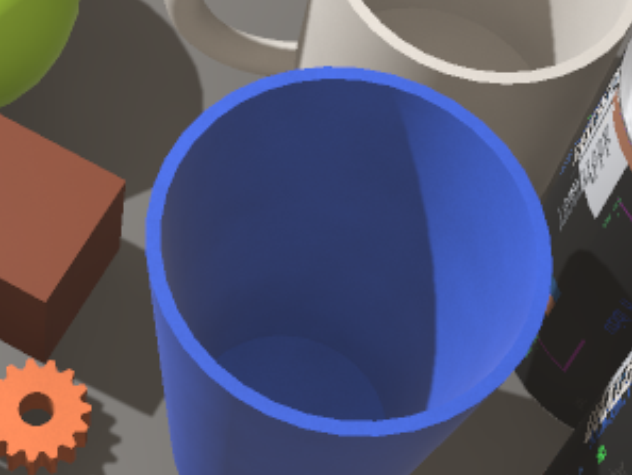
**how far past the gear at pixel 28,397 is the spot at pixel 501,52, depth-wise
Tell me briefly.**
It's 2.7 inches farther away.

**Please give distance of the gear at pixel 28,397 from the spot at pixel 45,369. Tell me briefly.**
About 0.3 inches.

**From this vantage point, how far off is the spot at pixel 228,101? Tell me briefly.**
15.0 inches or so.

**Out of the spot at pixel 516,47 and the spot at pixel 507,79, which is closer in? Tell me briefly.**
The closer one is the spot at pixel 507,79.

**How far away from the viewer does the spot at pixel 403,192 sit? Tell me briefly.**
About 16.3 inches.

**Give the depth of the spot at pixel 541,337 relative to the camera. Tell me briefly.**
I'd say 18.0 inches.

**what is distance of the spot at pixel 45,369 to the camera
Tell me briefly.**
The spot at pixel 45,369 sits about 17.9 inches away.

